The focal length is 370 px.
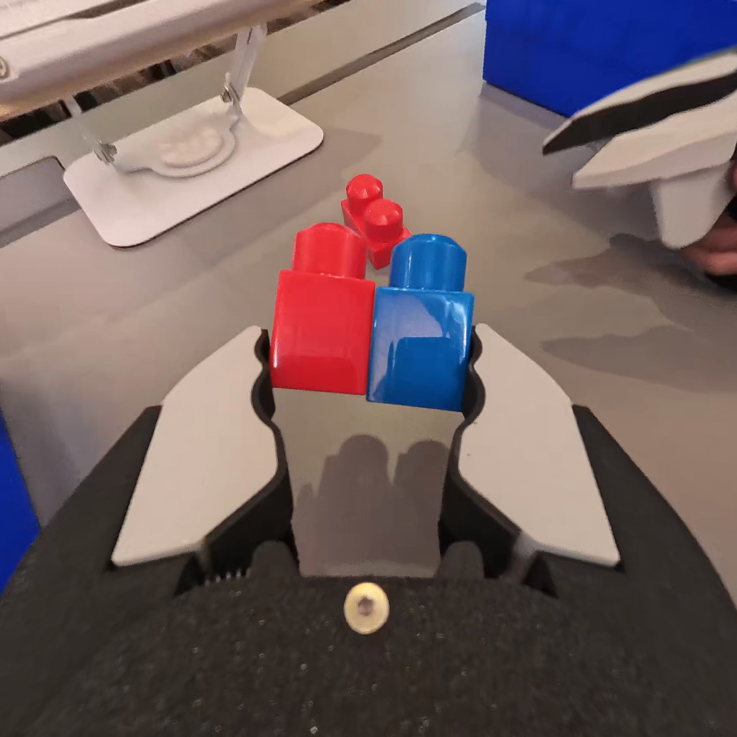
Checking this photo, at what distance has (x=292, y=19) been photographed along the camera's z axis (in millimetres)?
2229

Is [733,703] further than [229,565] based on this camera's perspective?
No

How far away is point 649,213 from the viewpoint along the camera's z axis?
27.2 centimetres

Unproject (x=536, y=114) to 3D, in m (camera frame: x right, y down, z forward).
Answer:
(0.165, -0.250, 0.346)

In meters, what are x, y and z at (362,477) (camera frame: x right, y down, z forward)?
(-0.003, 0.058, 0.201)

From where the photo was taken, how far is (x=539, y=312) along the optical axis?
24.0cm

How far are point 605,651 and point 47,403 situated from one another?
30.5 centimetres

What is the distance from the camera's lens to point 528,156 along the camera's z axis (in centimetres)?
31.7

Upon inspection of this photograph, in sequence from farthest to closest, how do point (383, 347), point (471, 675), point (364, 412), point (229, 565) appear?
point (364, 412), point (383, 347), point (229, 565), point (471, 675)

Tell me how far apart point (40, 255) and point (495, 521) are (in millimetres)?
405

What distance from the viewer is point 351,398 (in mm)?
223

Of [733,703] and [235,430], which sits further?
[235,430]

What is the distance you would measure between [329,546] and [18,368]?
249mm

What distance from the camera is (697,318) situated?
0.745 ft

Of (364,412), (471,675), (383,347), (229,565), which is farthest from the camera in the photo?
(364,412)

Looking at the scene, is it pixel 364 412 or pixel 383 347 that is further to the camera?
pixel 364 412

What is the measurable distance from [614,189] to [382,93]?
262 mm

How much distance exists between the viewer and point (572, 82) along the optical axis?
31.2 centimetres

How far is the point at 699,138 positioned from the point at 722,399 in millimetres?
141

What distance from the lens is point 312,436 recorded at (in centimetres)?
21.4

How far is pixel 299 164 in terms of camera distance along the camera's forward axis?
13.34 inches

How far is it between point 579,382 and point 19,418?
34.7 centimetres

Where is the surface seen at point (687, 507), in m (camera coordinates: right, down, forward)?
(0.155, 0.067, 0.180)
